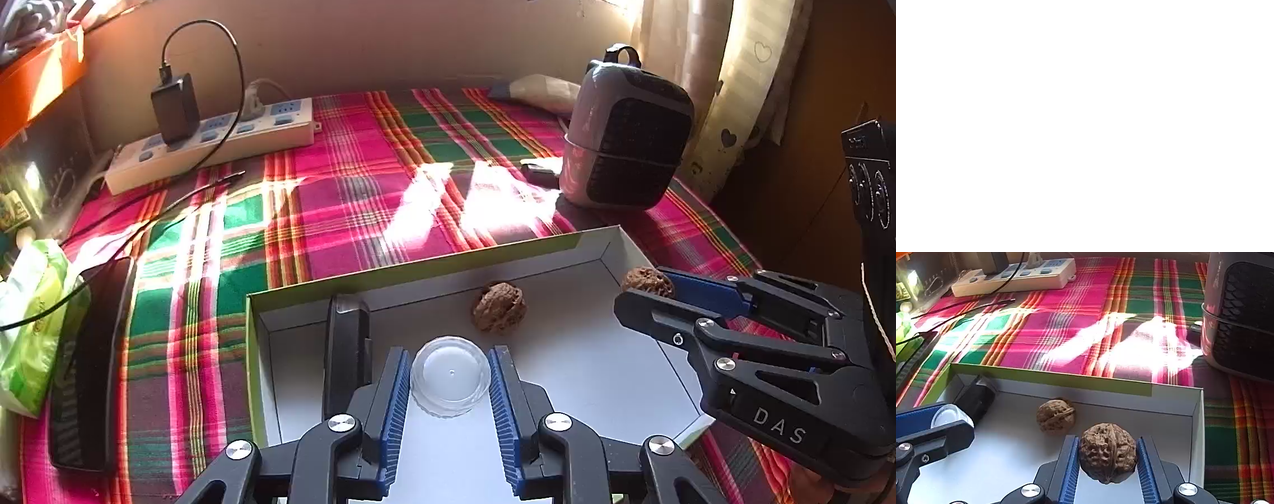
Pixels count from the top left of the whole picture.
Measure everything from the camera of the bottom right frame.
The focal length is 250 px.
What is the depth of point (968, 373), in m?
0.223
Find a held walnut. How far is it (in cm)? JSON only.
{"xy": [1107, 451], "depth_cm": 10.6}
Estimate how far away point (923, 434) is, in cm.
10.7
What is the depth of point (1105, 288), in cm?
35.5
